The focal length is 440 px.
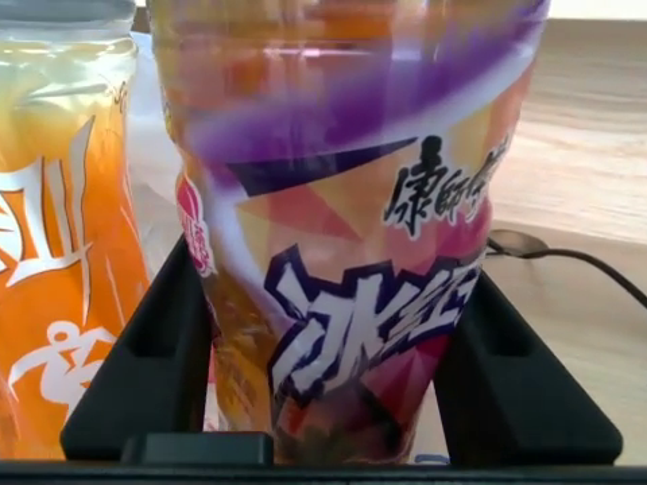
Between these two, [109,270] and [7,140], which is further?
[109,270]

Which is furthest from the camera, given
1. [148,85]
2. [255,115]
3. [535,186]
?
[535,186]

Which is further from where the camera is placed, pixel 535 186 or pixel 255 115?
pixel 535 186

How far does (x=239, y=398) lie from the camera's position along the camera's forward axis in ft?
0.309

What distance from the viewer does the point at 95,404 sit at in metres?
0.068

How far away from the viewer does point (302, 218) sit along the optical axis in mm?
68

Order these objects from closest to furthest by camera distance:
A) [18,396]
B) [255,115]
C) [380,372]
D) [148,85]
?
[255,115]
[380,372]
[18,396]
[148,85]

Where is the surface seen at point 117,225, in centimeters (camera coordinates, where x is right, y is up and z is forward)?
(-6.5, 0.5, 13.4)

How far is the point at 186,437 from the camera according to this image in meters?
0.063

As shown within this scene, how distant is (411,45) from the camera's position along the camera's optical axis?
5.7 centimetres

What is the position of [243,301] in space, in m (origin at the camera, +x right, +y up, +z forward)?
(-0.014, -0.011, 0.078)

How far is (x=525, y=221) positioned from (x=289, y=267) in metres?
0.366

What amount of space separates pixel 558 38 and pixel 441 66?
0.330 m

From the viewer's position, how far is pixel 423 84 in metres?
0.061

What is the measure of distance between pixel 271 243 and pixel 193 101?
2.4cm

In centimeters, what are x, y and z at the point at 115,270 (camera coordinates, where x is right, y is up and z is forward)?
(-6.5, -0.9, 13.4)

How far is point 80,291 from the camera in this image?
0.394ft

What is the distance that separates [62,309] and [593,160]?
1.236ft

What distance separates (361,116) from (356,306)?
32mm

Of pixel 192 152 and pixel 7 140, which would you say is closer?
pixel 192 152

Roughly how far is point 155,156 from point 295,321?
0.145m

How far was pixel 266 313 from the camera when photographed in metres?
0.078

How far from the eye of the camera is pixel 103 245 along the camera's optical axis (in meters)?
0.126
